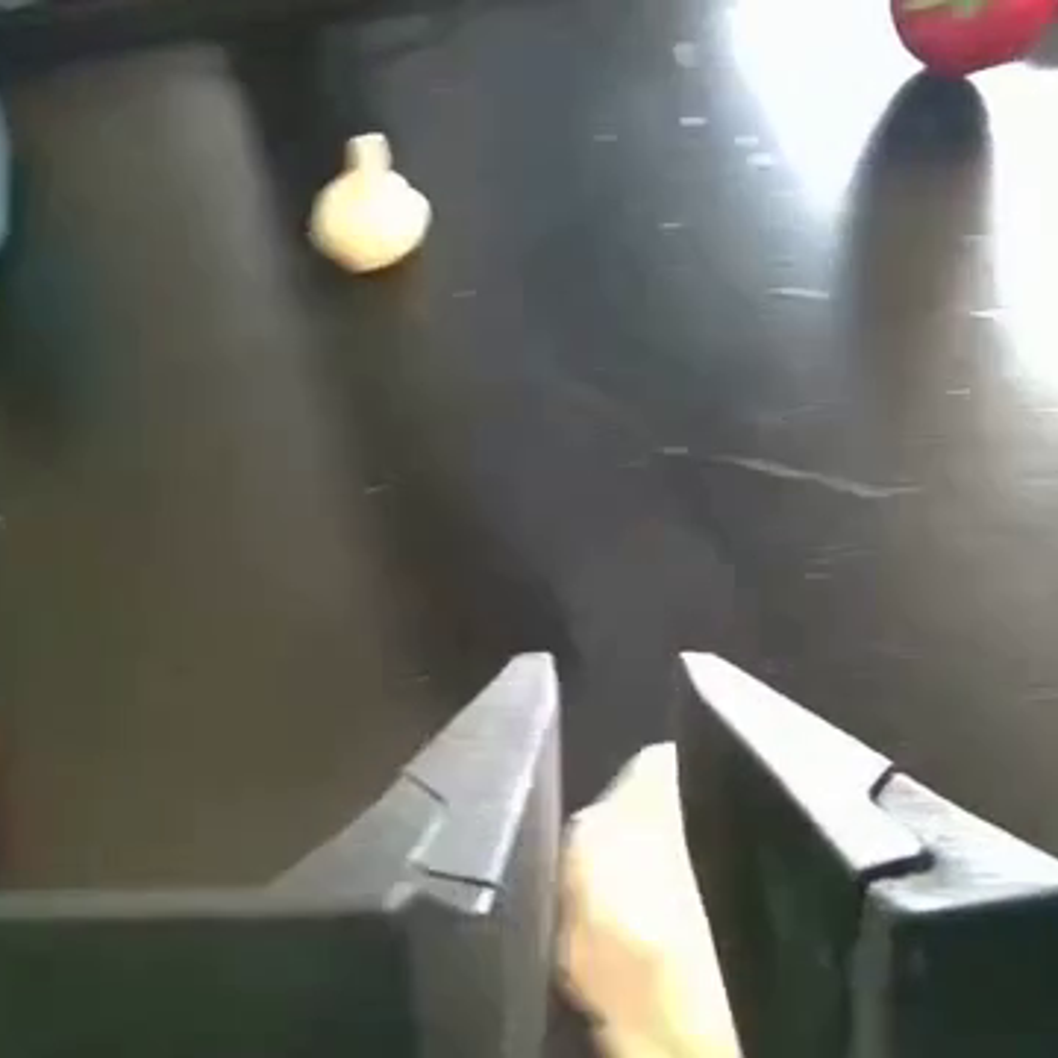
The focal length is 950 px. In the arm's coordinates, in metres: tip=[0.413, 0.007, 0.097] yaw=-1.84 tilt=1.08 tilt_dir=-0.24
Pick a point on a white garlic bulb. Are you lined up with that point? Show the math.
White garlic bulb: pixel (627, 912)
Spot straight below the gripper: (624, 883)
Offset right in the picture ≈ 0.000 m
Offset up in the picture ≈ -0.005 m
Picture right, in the arm's axes = (cos(yaw), sin(yaw)) = (cos(-1.84), sin(-1.84)) = (-0.266, -0.964)
Picture up, in the arm's axes = (-sin(yaw), cos(yaw)) = (0.964, -0.266)
Move = offset right · picture right + offset up · picture up = 0.000 · (-0.266, -0.964) + (-0.005) · (0.964, -0.266) = (-0.005, 0.001) m
New position = tip + move = (0.413, 0.007) + (-0.005, 0.001) = (0.408, 0.008) m
Distance to move = √((-0.005)² + 0.001²) = 0.005 m
Lined up (within 0.02 m)? 0.005 < 0.02, so yes
